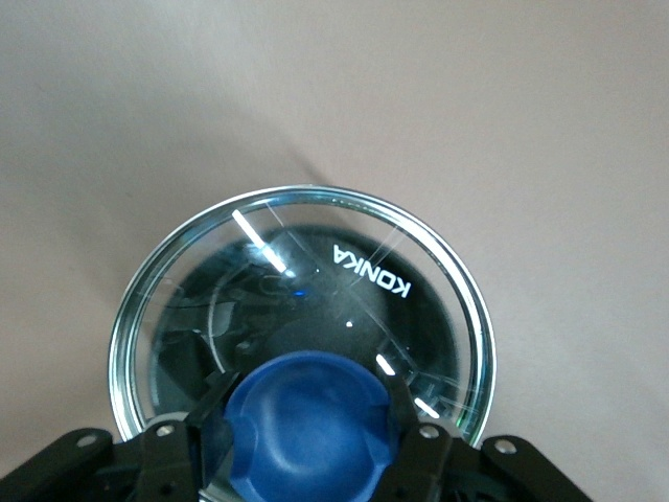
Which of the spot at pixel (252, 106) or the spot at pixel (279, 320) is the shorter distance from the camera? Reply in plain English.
Out of the spot at pixel (252, 106) and the spot at pixel (279, 320), closest to the camera is the spot at pixel (279, 320).
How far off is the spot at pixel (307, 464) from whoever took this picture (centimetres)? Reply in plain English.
The picture puts the spot at pixel (307, 464) at a depth of 14.4 centimeters.
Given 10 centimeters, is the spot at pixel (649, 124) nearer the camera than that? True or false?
false
